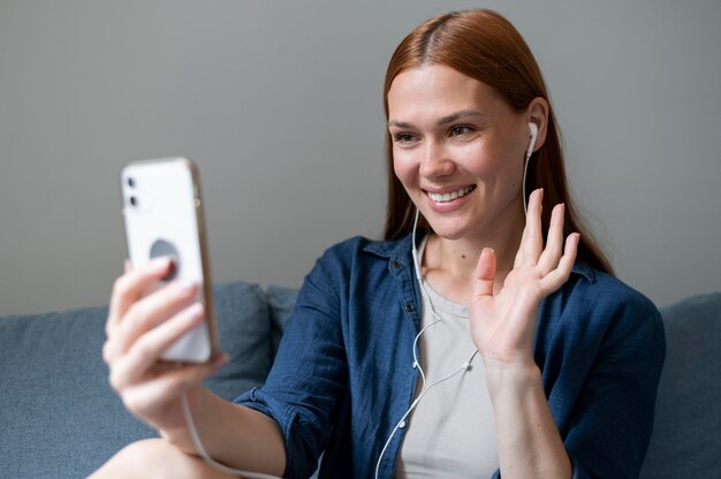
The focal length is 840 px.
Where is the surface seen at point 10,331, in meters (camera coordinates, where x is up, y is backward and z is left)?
(-0.16, -1.46, 0.60)

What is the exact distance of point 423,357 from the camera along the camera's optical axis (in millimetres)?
1321

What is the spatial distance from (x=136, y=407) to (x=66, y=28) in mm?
1088

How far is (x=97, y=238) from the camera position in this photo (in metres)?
1.75

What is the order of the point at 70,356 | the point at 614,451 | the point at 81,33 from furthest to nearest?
1. the point at 81,33
2. the point at 70,356
3. the point at 614,451

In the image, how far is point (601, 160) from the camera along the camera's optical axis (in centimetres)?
190

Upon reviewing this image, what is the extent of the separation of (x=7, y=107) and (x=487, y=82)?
3.28 feet

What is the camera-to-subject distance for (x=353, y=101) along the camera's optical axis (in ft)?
6.00

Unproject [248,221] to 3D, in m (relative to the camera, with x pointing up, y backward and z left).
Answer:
(0.04, -1.82, 0.24)

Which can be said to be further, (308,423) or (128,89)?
(128,89)

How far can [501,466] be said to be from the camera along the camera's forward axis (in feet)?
3.64

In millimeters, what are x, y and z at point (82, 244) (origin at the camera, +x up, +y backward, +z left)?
(-11, -1745, 576)

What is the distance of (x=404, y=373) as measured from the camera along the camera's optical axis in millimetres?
1309

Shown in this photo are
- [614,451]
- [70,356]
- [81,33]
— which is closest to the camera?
[614,451]

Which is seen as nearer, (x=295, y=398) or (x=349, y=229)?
(x=295, y=398)

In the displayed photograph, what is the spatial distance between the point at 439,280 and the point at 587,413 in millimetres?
335

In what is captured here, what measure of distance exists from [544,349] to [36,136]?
1.09 metres

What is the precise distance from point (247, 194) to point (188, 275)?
38.9 inches

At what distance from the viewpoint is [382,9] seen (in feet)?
5.96

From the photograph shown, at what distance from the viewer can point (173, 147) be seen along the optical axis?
1757mm

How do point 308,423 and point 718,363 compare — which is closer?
point 308,423

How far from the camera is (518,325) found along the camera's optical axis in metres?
1.06

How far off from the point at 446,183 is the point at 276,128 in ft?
2.13
